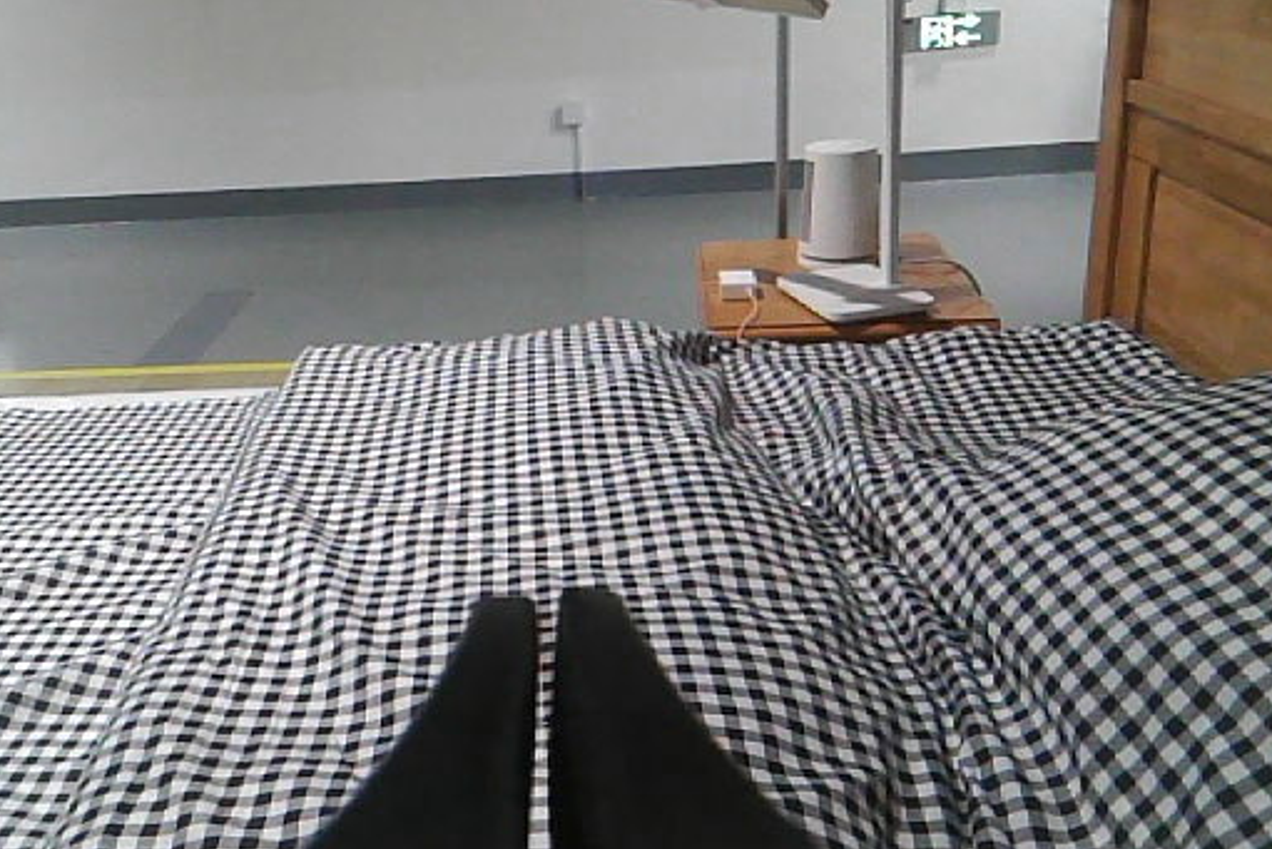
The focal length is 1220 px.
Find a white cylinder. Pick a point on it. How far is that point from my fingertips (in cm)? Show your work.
Where the fingertips would meet: pixel (548, 688), depth: about 12.0 cm
White cylinder: pixel (837, 168), depth: about 188.3 cm
Forward = object depth - fingertip depth = 188.3 - 12.0 = 176.3 cm
Right of the fingertips: about 44.3 cm
Down from the fingertips: about -35.9 cm
Total distance = sqrt(forward^2 + right^2 + down^2) = sqrt(176.3^2 + 44.3^2 + (-35.9)^2) = 185.3 cm
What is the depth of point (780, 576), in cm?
90.9
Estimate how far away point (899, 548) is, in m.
0.973
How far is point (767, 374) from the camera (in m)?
1.393
